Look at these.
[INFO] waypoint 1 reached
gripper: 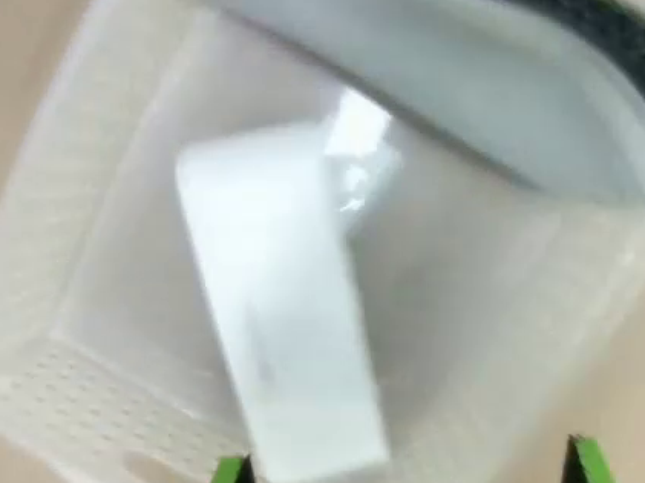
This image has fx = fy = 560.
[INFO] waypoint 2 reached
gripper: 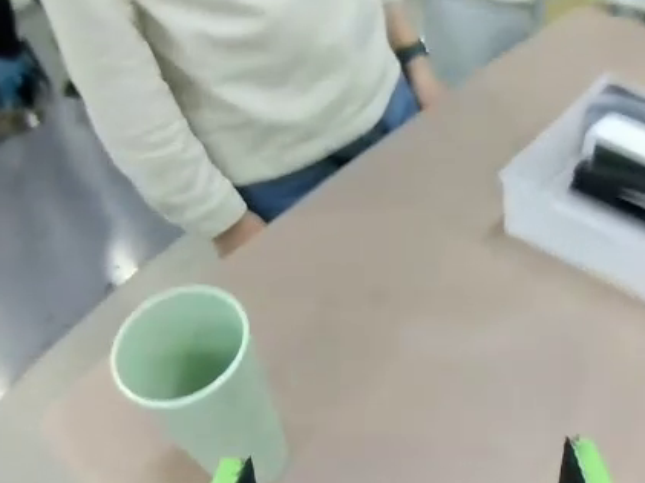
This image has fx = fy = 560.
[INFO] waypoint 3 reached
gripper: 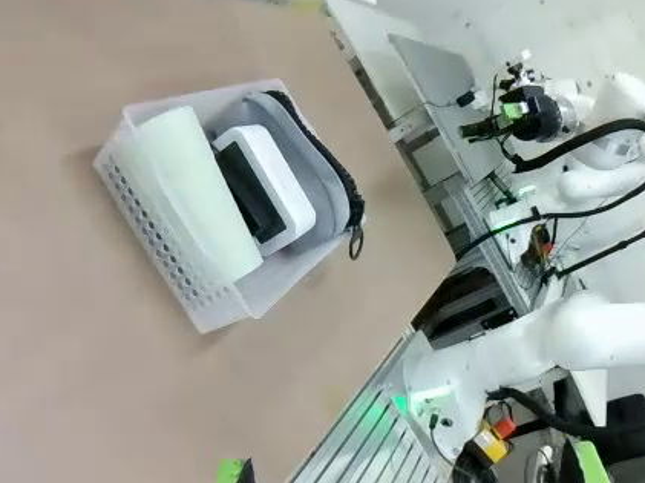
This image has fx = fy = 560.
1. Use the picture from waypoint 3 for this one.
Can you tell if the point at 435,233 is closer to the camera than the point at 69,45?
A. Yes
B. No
B.
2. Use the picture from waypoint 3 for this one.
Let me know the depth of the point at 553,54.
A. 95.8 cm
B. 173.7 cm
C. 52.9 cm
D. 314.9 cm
D.
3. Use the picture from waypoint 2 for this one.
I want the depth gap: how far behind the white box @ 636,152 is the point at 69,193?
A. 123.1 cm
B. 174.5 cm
B.
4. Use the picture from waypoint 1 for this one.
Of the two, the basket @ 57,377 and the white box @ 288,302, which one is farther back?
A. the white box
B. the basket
B.
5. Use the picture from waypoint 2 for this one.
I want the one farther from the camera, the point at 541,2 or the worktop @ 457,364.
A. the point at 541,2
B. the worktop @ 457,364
A.
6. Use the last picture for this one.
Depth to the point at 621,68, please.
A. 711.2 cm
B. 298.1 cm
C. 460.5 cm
B.
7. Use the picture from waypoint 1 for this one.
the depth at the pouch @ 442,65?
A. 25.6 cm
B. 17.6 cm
B.
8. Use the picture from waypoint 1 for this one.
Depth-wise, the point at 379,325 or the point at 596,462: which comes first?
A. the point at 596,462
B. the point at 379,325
A.
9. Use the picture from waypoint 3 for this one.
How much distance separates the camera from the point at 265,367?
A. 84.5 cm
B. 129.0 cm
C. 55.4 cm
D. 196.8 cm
C.
